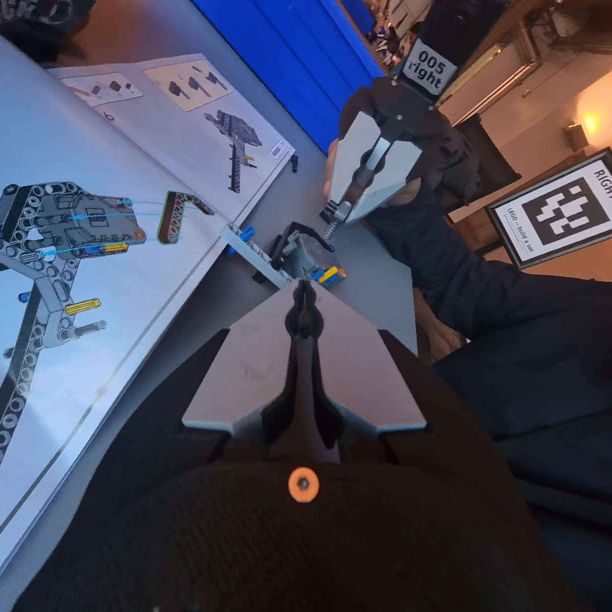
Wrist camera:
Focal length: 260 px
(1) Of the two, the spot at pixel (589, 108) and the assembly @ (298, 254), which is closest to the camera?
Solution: The assembly @ (298, 254) is nearer.
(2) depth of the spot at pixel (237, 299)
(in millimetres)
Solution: I'd say 169 mm.
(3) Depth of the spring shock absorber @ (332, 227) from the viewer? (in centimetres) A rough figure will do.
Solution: Depth: 20 cm.
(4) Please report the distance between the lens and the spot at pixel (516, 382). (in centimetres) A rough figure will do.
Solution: I'd say 28 cm.
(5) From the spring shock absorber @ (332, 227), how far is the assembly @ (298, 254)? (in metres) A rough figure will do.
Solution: 0.05 m
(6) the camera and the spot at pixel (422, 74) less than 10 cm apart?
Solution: No
